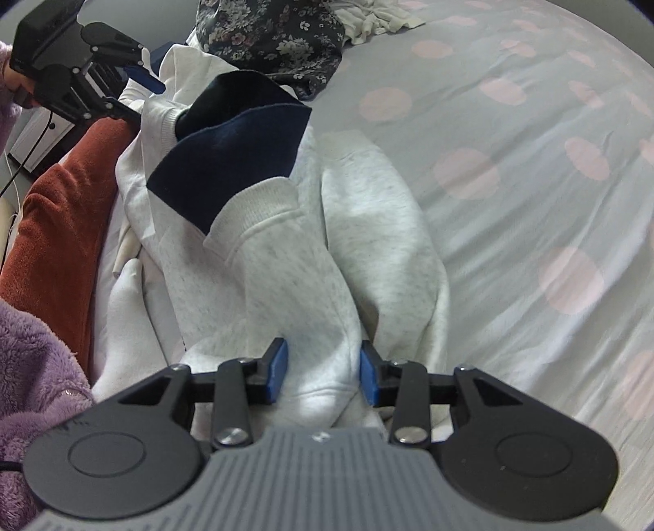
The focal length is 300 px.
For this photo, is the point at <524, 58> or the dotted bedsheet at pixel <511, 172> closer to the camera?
dotted bedsheet at pixel <511, 172>

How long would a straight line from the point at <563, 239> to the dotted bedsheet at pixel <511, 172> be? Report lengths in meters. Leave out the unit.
0.086

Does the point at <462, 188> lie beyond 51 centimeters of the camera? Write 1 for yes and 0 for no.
0

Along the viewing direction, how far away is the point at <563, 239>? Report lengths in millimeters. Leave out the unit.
212

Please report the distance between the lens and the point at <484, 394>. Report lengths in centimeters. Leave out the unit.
7.3

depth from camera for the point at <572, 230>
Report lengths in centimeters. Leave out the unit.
21.2

